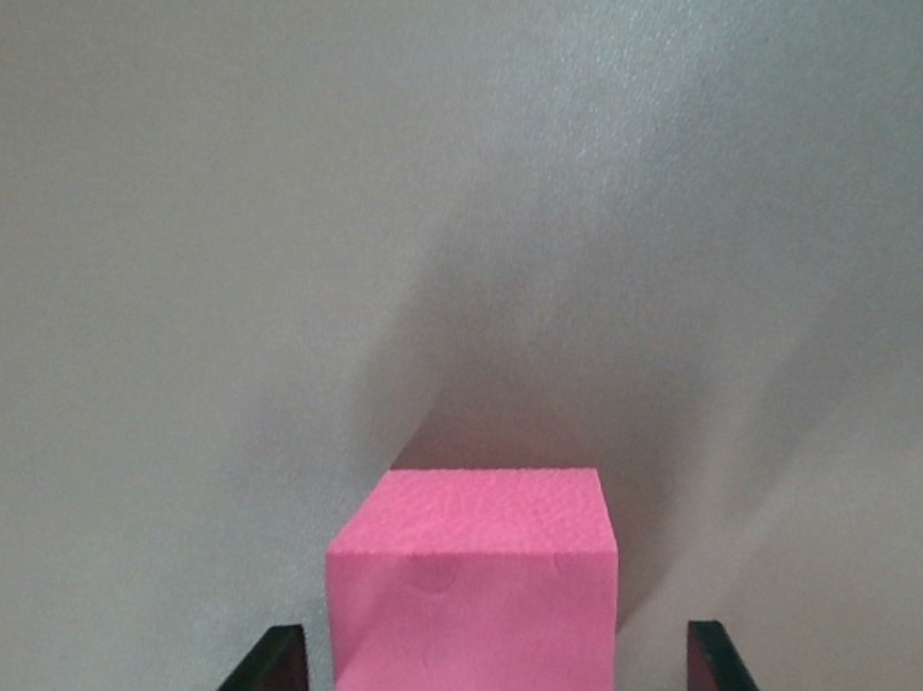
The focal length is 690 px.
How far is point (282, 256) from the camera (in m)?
0.184
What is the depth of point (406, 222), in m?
0.182
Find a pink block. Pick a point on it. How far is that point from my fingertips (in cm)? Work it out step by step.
Where the fingertips would meet: pixel (497, 638), depth ≈ 16.4 cm
Pink block: pixel (473, 580), depth ≈ 13.4 cm
Forward = object depth - fingertip depth = 13.4 - 16.4 = -3.0 cm
Right of the fingertips ≈ -0.3 cm
Down from the fingertips ≈ -2.2 cm
Straight-line distance = √(forward² + right² + down²) = √((-3.0)² + (-0.3)² + (-2.2)²) = 3.7 cm
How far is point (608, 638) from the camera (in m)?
0.136
